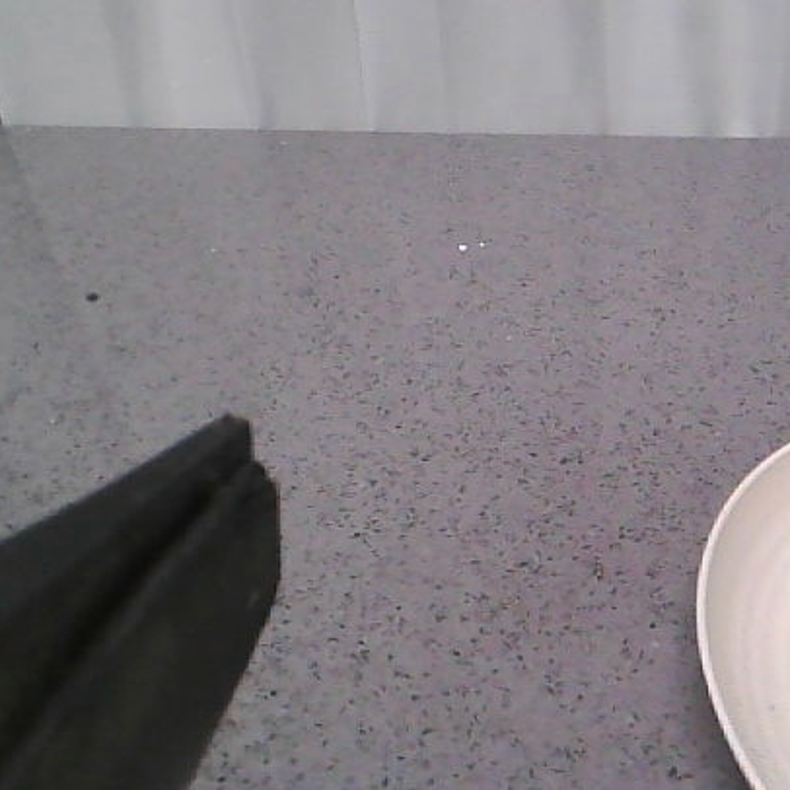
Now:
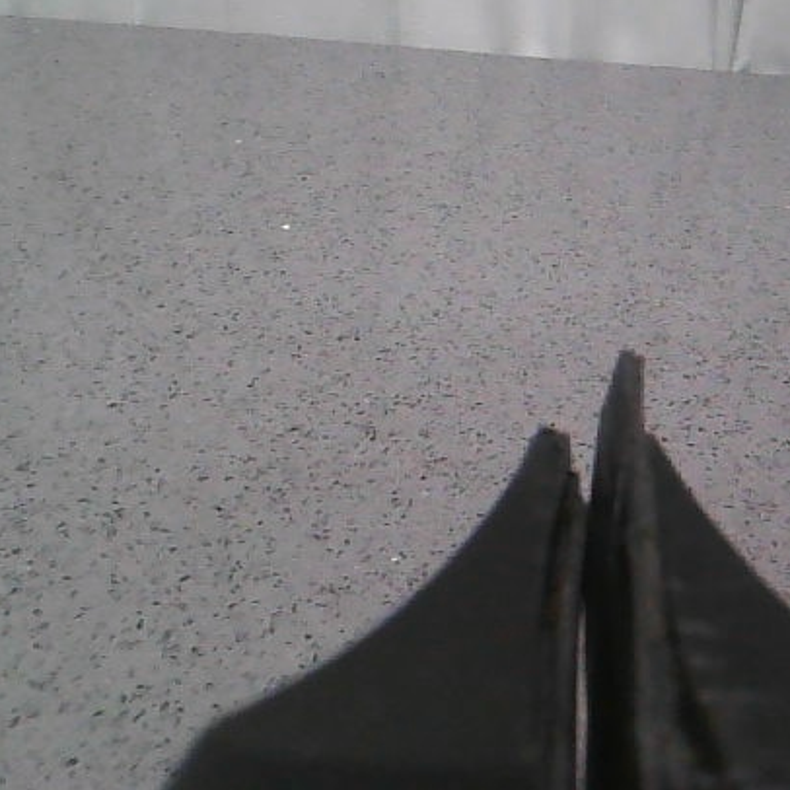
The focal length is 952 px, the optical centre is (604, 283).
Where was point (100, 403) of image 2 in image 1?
[346, 533]
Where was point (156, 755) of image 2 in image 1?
out of view
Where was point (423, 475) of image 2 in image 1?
[652, 623]
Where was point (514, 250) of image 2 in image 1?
[732, 358]
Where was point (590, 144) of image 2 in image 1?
out of view
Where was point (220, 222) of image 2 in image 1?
[448, 335]
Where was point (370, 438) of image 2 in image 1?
[598, 577]
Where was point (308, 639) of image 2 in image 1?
out of view
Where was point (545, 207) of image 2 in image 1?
[761, 307]
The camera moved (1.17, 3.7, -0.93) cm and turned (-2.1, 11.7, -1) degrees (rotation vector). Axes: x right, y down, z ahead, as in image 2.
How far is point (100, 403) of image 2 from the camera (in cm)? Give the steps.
Match in image 1: (346, 533)
Lens distortion: small
With the camera's turn undone = (346, 533) rotated by (2.1, -11.7, 1) degrees = (121, 508)
Disparity in y = 508 - 403 = 105 px
Pixels from centre = 508 - 283 = 225 px
Depth = (focal length · move down - pixels from centre · move ahead) / disparity = (952 · 3.7 - 225 · (-0.93)) / 105 = (3522.4 - (-209.25)) / 105 = 3731.65 / 105 = 35.5 cm
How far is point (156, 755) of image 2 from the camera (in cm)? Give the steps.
Match in image 1: out of view, so can't triangulate
Depth by eye ≈ 25.1 cm
